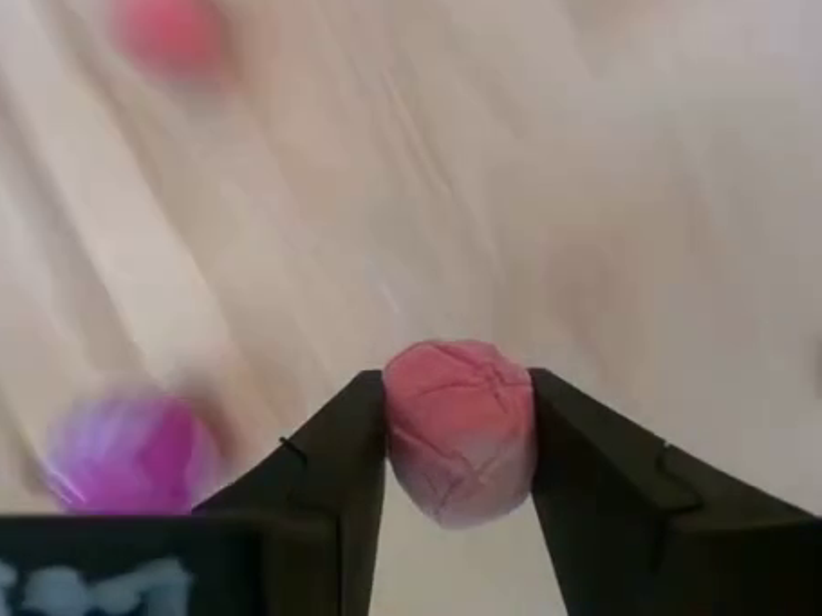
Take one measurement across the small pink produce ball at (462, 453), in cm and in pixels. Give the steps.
Physical size ≈ 3.2 cm
Edges: (455, 341), (467, 523)
Size in pixels = sqrt((467 - 455)^2 + (523 - 341)^2) = 182 px
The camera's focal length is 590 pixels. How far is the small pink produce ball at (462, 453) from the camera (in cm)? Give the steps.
Distance = focal length * physical size / size in pixels = 590 * 3.2 / 182 = 10.4 cm
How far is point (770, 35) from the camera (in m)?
0.124
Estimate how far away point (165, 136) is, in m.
0.197
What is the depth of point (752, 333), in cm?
13.6
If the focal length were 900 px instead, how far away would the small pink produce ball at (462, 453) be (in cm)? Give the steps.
Distance = focal length * physical size / size in pixels = 900 * 3.2 / 182 = 15.8 cm
